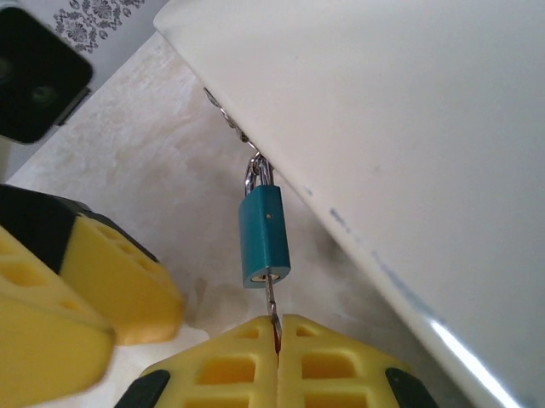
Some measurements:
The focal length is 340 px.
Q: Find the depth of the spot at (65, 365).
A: Approximately 77 mm
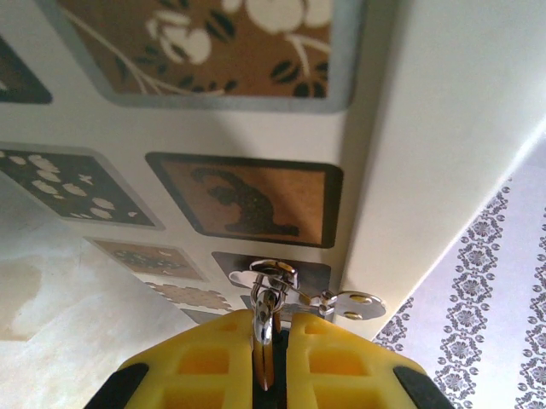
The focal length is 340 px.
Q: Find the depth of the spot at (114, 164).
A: Approximately 61 mm
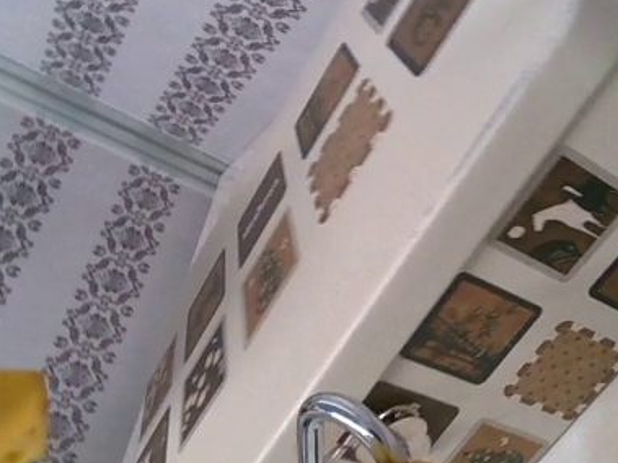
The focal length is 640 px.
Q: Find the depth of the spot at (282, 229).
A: Approximately 223 mm
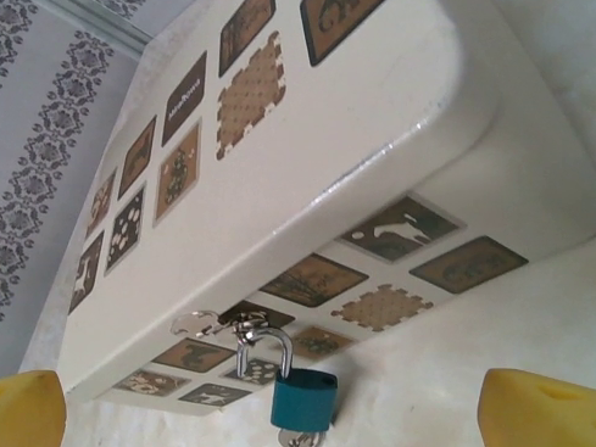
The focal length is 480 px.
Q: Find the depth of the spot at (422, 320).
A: Approximately 187 mm
